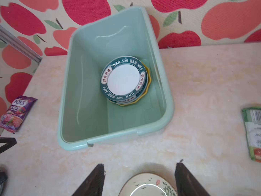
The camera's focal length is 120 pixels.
the cream plate at x=146, y=195 lateral displacement from the gripper axis: right: 0.8 inches
lateral move to align with the yellow plate at x=149, y=81: right: 1.6 inches
the cream plate at x=146, y=195 forward distance from tips along the tool axis: 5.1 inches
